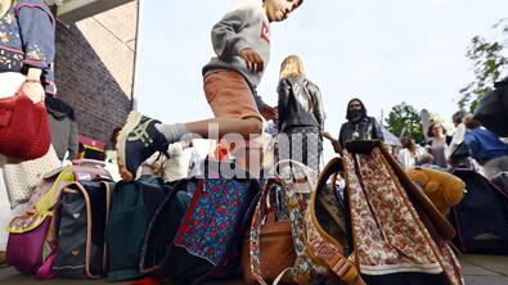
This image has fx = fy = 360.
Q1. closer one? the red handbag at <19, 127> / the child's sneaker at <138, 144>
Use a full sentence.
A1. From the camera's viewpoint, the closer of the red handbag at <19, 127> and the child's sneaker at <138, 144> is the child's sneaker.

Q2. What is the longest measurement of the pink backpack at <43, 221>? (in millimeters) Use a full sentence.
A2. Taking its longest dimension, the pink backpack at <43, 221> measures about 403 mm.

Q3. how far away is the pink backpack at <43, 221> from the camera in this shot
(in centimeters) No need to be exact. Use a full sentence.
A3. The distance from the camera to the pink backpack at <43, 221> is 115 cm.

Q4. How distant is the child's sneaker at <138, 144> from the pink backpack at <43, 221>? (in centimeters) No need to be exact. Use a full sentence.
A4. The pink backpack at <43, 221> and the child's sneaker at <138, 144> sit about 41 cm from each other.

